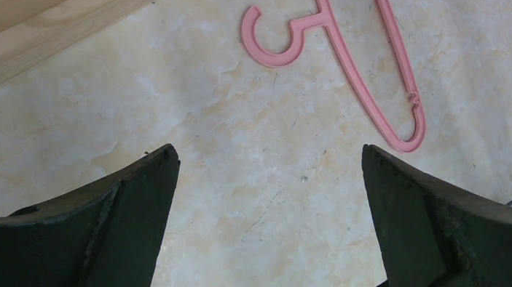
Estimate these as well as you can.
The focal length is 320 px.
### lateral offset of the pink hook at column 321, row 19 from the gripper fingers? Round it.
7 cm to the right.

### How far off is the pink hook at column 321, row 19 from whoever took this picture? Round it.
40 cm.

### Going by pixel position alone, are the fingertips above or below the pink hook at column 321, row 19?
Below.

